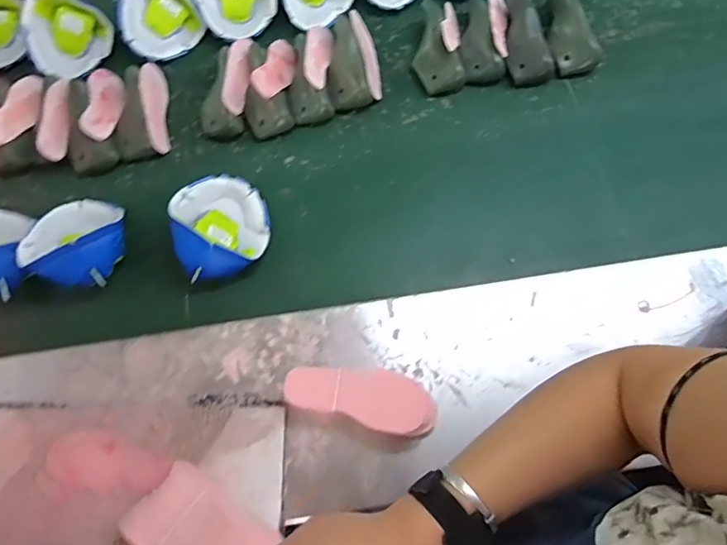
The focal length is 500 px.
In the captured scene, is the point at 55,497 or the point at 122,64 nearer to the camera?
the point at 55,497

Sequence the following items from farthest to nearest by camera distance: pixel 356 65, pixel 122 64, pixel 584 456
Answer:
pixel 122 64
pixel 356 65
pixel 584 456

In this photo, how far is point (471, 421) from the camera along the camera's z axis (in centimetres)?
60.1

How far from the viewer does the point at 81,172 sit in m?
0.760

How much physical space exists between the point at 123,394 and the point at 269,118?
44.3 centimetres

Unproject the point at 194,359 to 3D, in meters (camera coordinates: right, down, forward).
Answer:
(-0.215, 0.110, 0.636)

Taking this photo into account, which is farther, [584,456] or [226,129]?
[226,129]

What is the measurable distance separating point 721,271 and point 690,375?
1.402 ft

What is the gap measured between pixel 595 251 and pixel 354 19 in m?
0.522

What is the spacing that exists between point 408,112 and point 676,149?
0.464 meters

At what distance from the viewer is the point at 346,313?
64.8cm

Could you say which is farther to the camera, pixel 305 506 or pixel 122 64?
pixel 122 64

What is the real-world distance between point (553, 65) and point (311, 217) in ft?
1.512

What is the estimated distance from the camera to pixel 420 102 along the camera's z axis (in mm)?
802

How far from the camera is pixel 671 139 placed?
0.856 m

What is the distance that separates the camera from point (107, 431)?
0.598m

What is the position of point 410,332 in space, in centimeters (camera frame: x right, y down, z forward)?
(5.9, 7.6, 64.1)

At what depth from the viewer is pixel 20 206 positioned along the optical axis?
751 millimetres

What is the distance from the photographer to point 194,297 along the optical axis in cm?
69.6

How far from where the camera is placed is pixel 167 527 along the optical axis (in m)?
0.518

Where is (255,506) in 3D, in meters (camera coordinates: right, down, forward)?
(-0.121, 0.260, 0.560)

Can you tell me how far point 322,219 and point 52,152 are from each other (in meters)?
0.419

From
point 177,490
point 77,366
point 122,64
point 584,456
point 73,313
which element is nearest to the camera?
point 584,456
